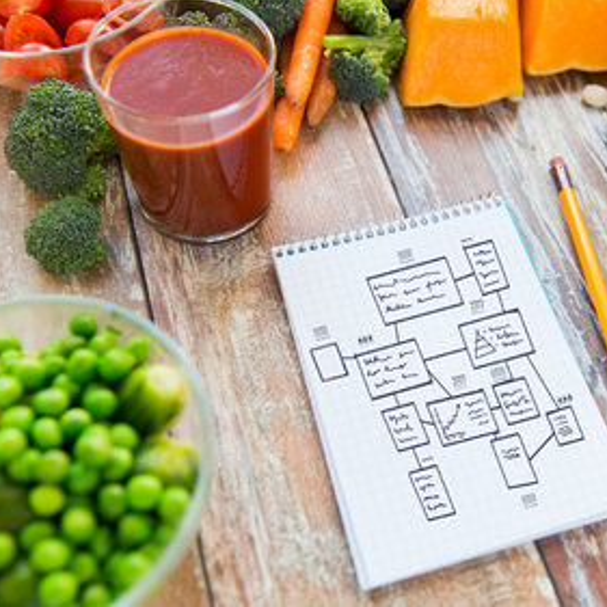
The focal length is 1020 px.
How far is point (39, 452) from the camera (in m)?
0.354
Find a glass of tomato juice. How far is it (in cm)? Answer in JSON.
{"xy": [189, 109], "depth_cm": 44.7}
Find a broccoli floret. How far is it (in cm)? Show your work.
Pixel: (59, 141)
Opposite edges: (35, 85), (87, 197)
Size in pixels = √((87 - 35)² + (197 - 85)²) = 123 px
Real size ≈ 5.8 cm
Depth = focal length × real size / size in pixels = 1020 × 5.8 / 123 = 48.1 cm
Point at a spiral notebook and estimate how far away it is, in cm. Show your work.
Pixel: (446, 394)
Opposite edges: (363, 230), (515, 545)
Size in pixels = √((515 - 363)² + (545 - 230)²) = 350 px
Real size ≈ 16.1 cm
Depth = focal length × real size / size in pixels = 1020 × 16.1 / 350 = 46.9 cm
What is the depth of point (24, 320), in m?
0.400
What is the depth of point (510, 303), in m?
0.495
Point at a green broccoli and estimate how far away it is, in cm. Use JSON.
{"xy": [368, 46], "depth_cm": 55.2}
